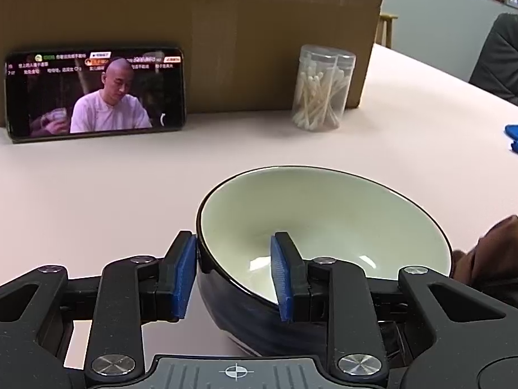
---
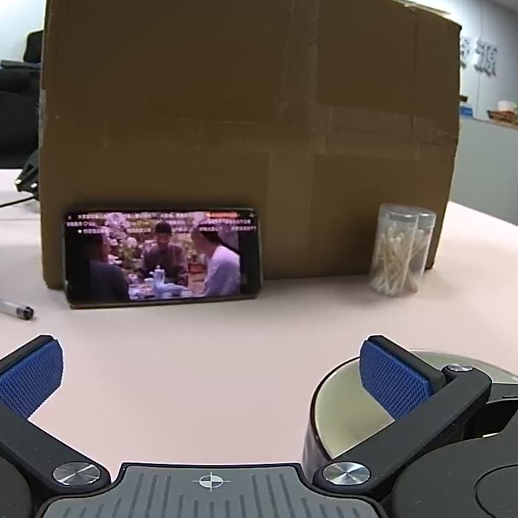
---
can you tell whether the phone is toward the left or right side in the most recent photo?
Left
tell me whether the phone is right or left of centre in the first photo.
Left
